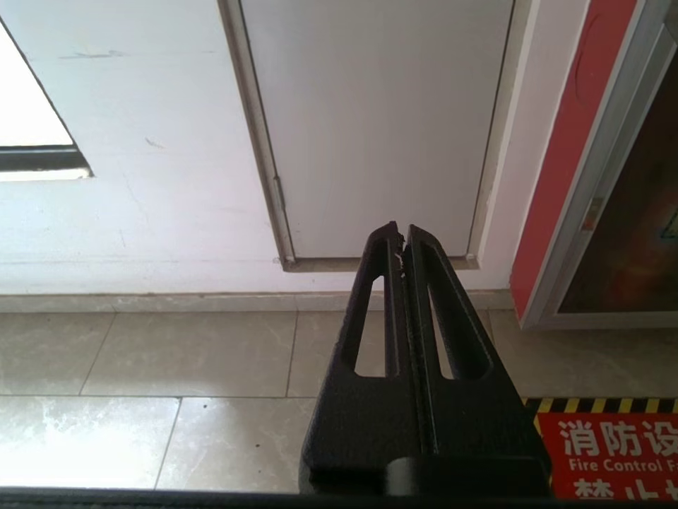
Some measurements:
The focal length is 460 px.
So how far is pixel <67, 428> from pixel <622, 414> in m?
Somewhere around 1.48 m.
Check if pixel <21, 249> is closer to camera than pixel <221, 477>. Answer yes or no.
No.
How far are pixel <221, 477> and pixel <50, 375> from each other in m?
Around 0.64 m, point to point.
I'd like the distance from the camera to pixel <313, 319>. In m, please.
Pixel <313, 319> sits about 1.45 m away.
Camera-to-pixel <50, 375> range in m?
1.39 m.
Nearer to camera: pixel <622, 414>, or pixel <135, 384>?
Pixel <622, 414> is closest.
